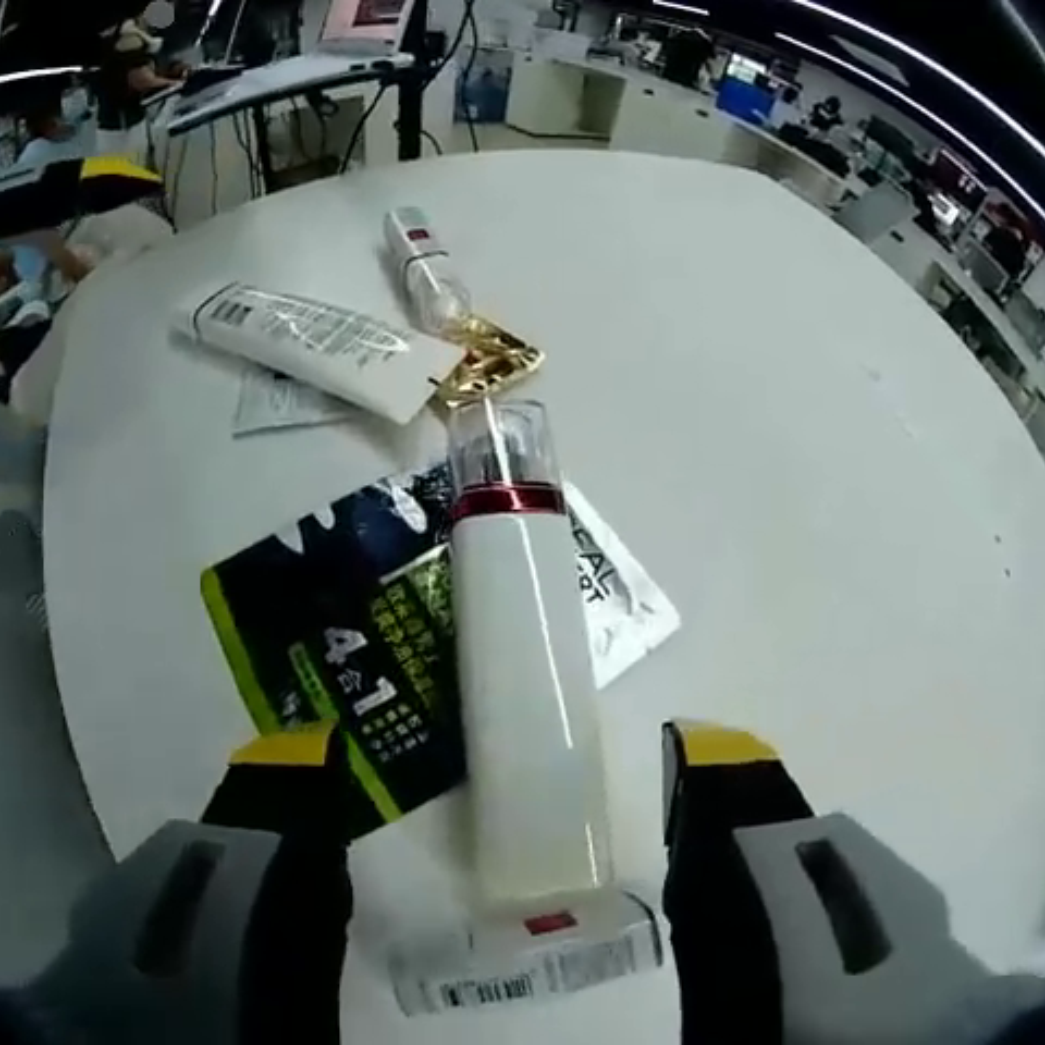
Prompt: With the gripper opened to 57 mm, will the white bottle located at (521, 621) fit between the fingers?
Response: yes

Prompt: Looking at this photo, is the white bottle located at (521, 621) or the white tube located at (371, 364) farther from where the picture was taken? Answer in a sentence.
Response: The white tube sits farther back.

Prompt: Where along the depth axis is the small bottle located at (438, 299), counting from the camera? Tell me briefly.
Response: Approximately 228 mm.

